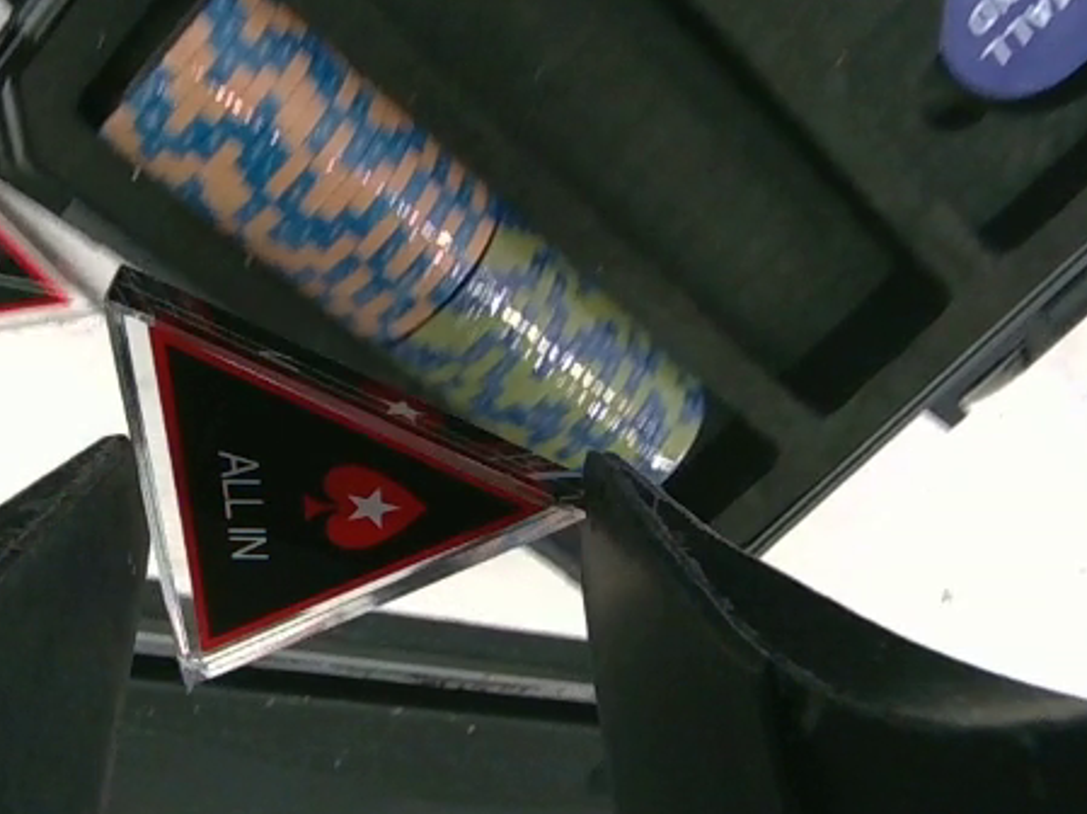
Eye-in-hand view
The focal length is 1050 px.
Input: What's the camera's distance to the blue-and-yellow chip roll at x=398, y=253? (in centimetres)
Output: 19.3
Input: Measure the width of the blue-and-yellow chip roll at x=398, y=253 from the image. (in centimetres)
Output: 3.8
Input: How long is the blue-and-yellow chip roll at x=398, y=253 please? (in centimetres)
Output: 11.9
